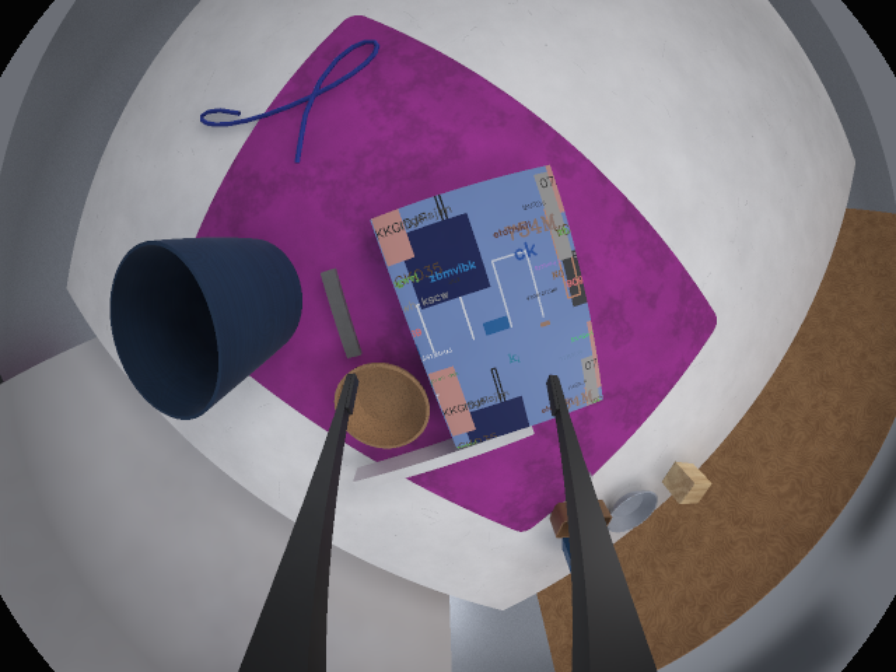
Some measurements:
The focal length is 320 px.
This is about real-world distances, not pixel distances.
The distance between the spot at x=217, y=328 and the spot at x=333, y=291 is 118 millimeters.
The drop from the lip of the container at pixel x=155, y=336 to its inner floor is 116 millimeters.
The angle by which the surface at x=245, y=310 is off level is 89 degrees.
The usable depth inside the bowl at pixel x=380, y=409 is 19 millimeters.
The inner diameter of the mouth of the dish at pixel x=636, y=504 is 71 millimeters.
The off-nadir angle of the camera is 17 degrees.
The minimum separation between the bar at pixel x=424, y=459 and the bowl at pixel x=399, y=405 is 24 millimeters.
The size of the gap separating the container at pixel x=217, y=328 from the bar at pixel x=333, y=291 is 22 millimeters.
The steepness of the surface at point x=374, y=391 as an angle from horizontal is 0 degrees.
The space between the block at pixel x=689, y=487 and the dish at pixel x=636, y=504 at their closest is 16 millimeters.
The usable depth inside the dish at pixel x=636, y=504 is 16 millimeters.
